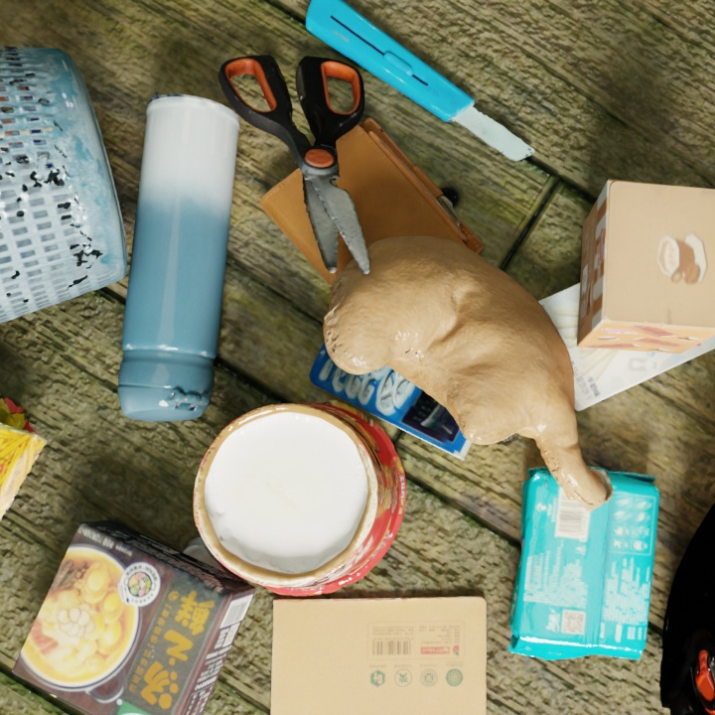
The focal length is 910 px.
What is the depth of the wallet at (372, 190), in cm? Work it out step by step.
Edges: (366, 118), (477, 253)
Physical size across the view ≈ 12.6 cm
Apparent size = √((477 - 366)² + (253 - 118)²) = 175 px
Distance from the camera = focal length · physical size / apparent size = 910 · 12.6 / 175 = 65.5 cm
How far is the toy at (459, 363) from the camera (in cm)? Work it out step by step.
Edges: (322, 325), (610, 487)
Physical size across the view ≈ 21.5 cm
Apparent size = √((610 - 322)² + (487 - 325)²) = 330 px
Distance from the camera = focal length · physical size / apparent size = 910 · 21.5 / 330 = 59.3 cm
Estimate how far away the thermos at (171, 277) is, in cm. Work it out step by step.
Edges: (192, 95), (160, 420)
Physical size across the view ≈ 22.5 cm
Apparent size = √((192 - 160)² + (420 - 95)²) = 327 px
Distance from the camera = focal length · physical size / apparent size = 910 · 22.5 / 327 = 62.6 cm
